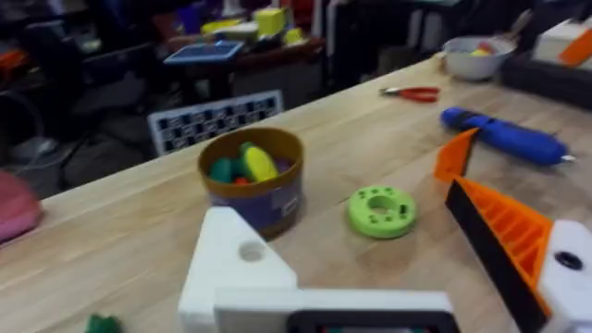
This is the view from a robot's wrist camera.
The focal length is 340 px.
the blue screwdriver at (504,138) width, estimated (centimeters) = 4.8
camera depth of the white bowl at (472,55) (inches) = 30.2
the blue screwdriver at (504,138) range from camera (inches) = 21.5
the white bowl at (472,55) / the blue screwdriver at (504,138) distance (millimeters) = 310
